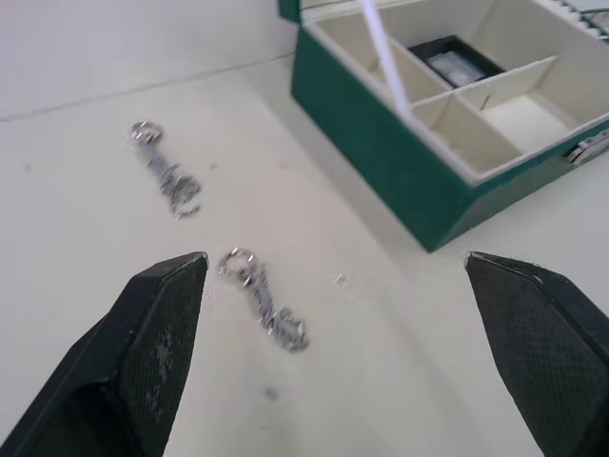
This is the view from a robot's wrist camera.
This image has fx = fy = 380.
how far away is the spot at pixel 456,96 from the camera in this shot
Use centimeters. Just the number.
27.0

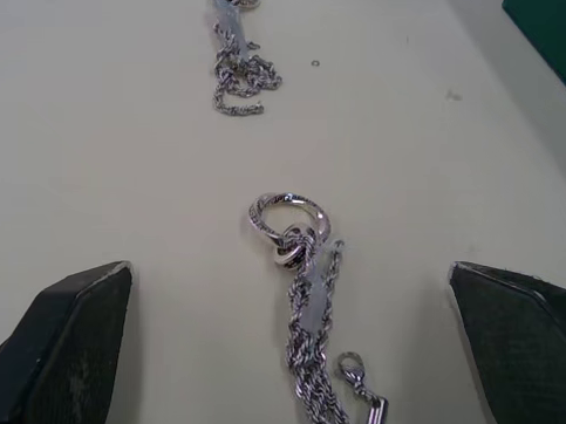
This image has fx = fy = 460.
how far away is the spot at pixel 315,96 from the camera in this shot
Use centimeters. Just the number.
14.8

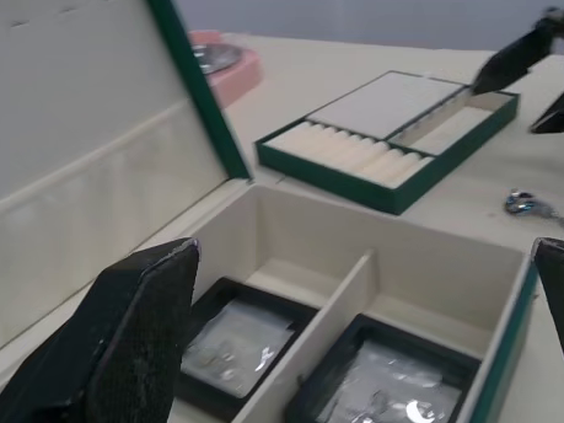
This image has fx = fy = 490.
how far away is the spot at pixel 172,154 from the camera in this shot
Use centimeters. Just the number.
28.4

